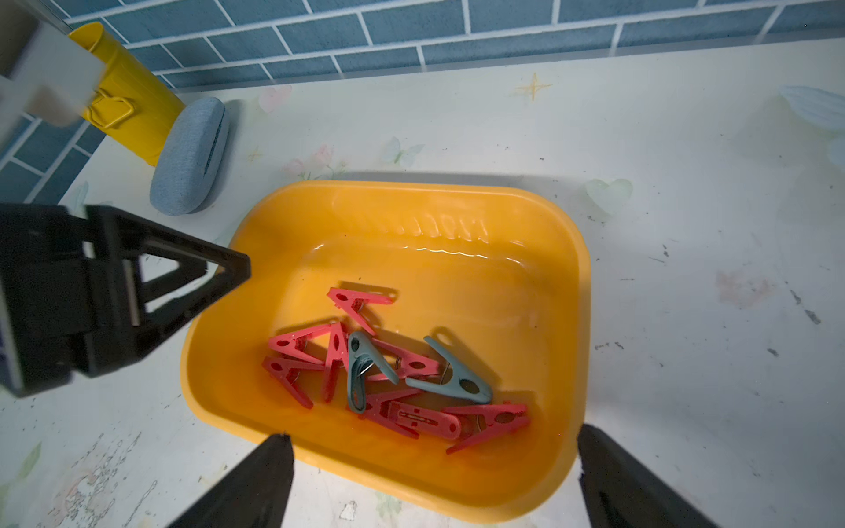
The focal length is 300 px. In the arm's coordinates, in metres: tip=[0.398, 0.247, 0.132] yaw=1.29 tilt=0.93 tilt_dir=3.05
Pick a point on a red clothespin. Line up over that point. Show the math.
Red clothespin: at (497, 413)
Spot straight below the gripper: (469, 435)
Gap right in the image: about 0.019 m
Gap up in the image: about 0.012 m
Image right, in the arm's axes = (cos(yaw), sin(yaw)) = (cos(1.29), sin(1.29)) = (0.277, 0.961)
Image up, in the arm's axes = (-sin(yaw), cos(yaw)) = (-0.961, 0.277)
Move = gap right * image right + gap up * image up = 0.019 * (0.277, 0.961) + 0.012 * (-0.961, 0.277) = (-0.006, 0.022) m
Target = tip + move = (0.398, 0.247) + (-0.006, 0.022) = (0.392, 0.269) m
Length of the move = sqrt((-0.006)^2 + 0.022^2) = 0.023 m
Lined up to begin with (within 0.02 m)? 0.023 >= 0.02, so no
